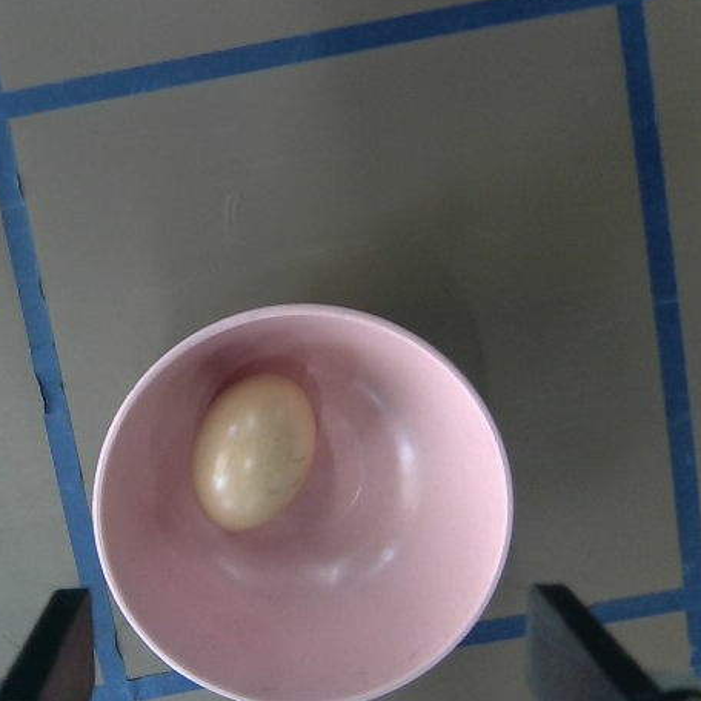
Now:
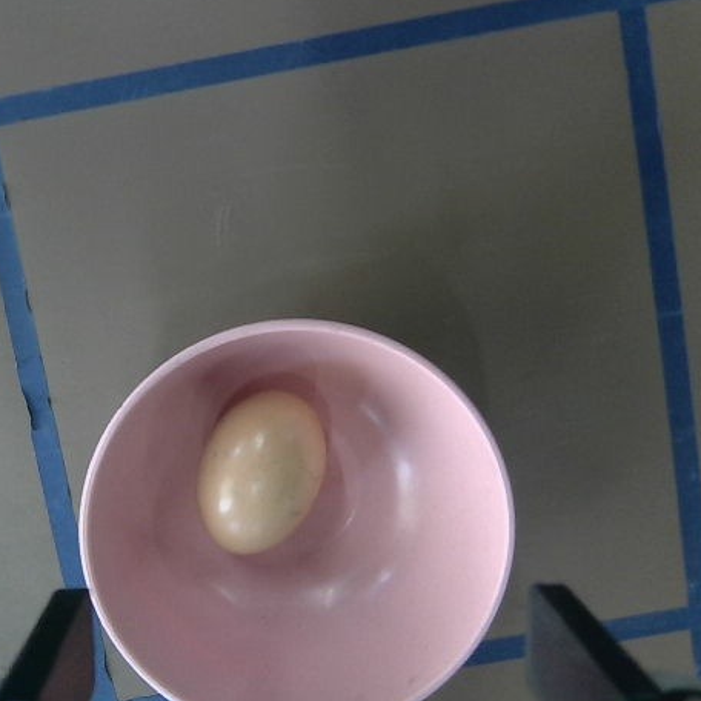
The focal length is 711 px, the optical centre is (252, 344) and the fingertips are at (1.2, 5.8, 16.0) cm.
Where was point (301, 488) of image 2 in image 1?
[291, 466]
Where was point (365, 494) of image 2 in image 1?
[366, 473]
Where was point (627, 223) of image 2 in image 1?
[625, 212]
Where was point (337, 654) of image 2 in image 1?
[342, 629]
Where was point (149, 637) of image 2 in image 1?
[161, 614]
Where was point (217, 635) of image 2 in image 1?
[225, 612]
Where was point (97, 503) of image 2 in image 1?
[109, 486]
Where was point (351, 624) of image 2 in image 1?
[354, 601]
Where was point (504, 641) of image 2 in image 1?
[503, 621]
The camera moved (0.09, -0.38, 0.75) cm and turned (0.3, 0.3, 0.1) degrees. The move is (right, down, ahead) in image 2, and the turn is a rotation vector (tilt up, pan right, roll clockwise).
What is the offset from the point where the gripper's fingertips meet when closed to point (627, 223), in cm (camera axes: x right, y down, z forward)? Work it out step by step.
In image 1: (625, 212)
Lens distortion: small
Without the rotation = (625, 212) rotated by (-0.3, -0.3, -0.1) degrees = (620, 216)
Parallax in x = 620 - 627 = -7 px, too small to triangulate
Depth by eye ~ 26.0 cm
Right of the camera = (x - centre x) * depth / focal length = (627 - 252) * 26.0 / 711 = 13.7 cm
Down from the camera = (y - centre y) * depth / focal length = (223 - 344) * 26.0 / 711 = -4.4 cm
From the fingertips = (right, down, depth) - fingertips = (13.7, -4.4, 26.0) - (1.2, 5.8, 16.0) = (12.5, -10.2, 10.0) cm
Between the fingers? no
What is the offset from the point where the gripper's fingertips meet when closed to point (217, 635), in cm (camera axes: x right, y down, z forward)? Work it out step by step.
In image 1: (225, 612)
Lens distortion: small
Without the rotation = (225, 612) rotated by (-0.3, -0.3, -0.1) degrees = (222, 616)
Parallax in y = 616 - 635 = -19 px
Pixels from centre = 616 - 344 = 272 px
Depth = (focal length * move down - pixels from centre * move ahead) / parallax = (711 * (-0.38) - 272 * 0.75) / (-19) = (-270.18 - 204) / (-19) = -474.18 / (-19) = 25.0 cm
Right of the camera = (x - centre x) * depth / focal length = (217 - 252) * 25.0 / 711 = -1.2 cm
Down from the camera = (y - centre y) * depth / focal length = (635 - 344) * 25.0 / 711 = 10.2 cm
From the fingertips = (right, down, depth) - fingertips = (-1.2, 10.2, 25.0) - (1.2, 5.8, 16.0) = (-2.4, 4.4, 9.0) cm
Between the fingers? no
